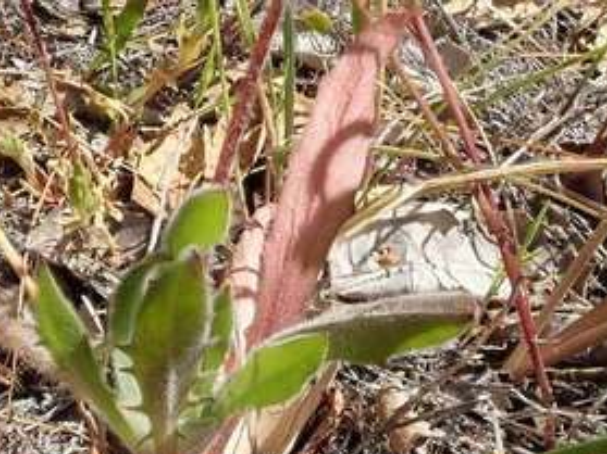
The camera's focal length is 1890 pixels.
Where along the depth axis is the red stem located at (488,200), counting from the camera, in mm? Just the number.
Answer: 324
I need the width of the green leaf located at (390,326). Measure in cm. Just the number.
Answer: 0.8
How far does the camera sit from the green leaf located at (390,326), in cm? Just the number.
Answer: 27.6
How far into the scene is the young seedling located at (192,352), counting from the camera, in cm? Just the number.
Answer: 27.2
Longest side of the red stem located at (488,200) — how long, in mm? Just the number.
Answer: 69
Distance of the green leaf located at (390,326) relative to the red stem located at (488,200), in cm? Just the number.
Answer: 5.8
